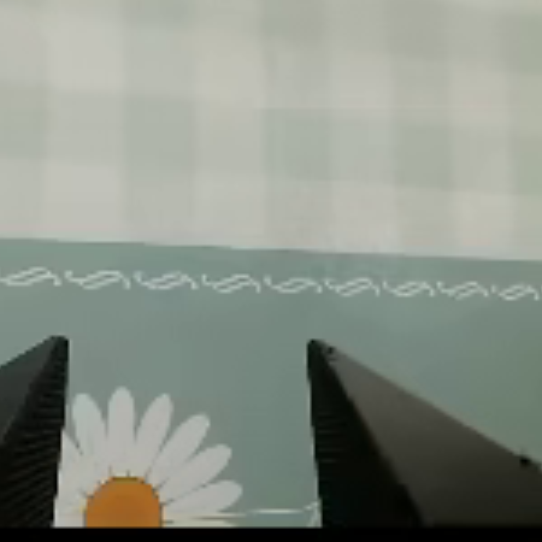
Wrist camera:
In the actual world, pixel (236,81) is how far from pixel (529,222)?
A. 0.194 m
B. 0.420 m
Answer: A. 0.194 m
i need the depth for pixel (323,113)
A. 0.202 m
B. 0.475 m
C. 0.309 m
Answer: B. 0.475 m
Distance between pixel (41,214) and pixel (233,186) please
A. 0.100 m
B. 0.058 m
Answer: A. 0.100 m
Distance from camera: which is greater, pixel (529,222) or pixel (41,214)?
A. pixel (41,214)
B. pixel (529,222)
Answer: B. pixel (529,222)
